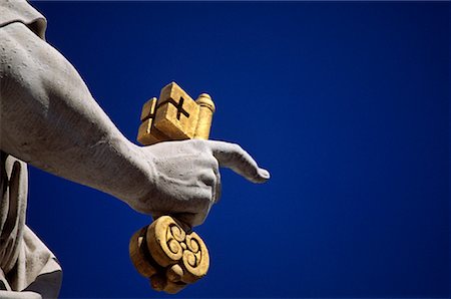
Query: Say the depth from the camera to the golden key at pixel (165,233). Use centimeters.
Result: Approximately 409 centimetres.
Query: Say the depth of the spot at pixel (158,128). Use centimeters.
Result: Approximately 459 centimetres.
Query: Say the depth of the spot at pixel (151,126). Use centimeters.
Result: Approximately 462 centimetres.
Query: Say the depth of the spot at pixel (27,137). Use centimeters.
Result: Approximately 377 centimetres.
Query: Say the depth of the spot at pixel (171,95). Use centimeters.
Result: Approximately 465 centimetres.
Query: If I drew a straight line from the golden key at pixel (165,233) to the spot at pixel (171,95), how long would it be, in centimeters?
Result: Somewhere around 76 centimetres.
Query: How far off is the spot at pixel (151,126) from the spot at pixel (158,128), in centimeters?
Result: I'd say 4 centimetres.
